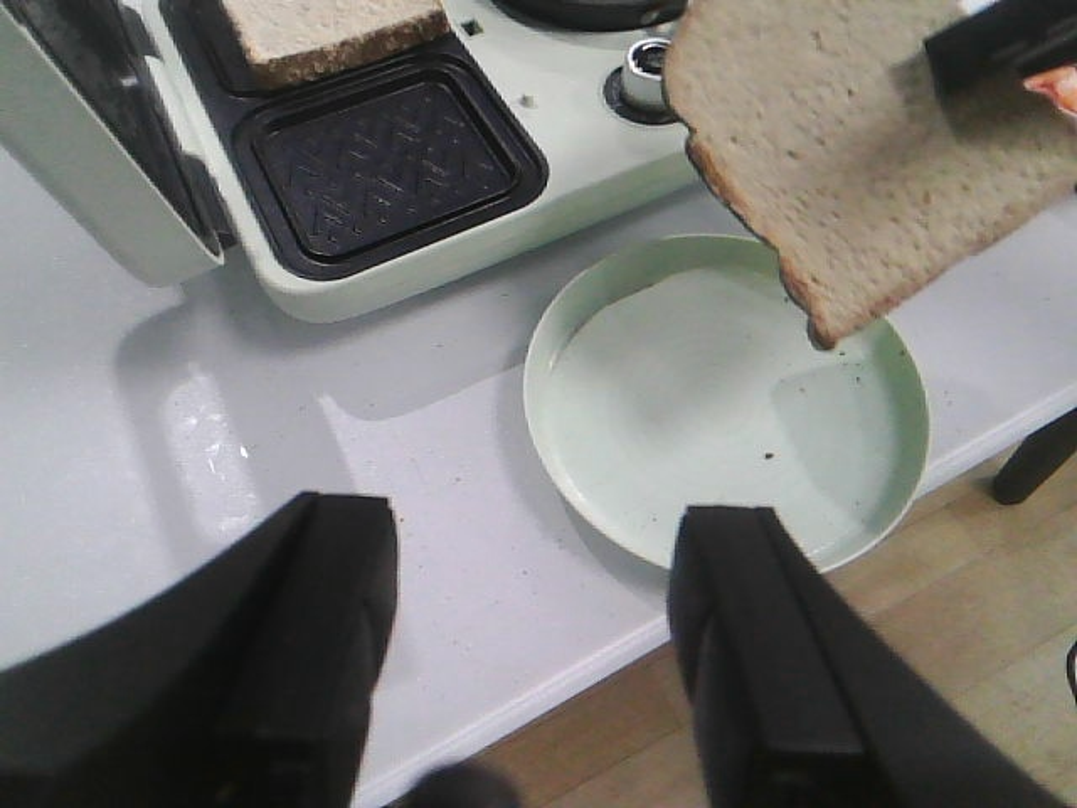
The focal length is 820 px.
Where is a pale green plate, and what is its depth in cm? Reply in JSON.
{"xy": [679, 388], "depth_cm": 39.8}
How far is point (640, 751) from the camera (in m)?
1.012
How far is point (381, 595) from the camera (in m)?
0.103
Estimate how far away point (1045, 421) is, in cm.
39.8
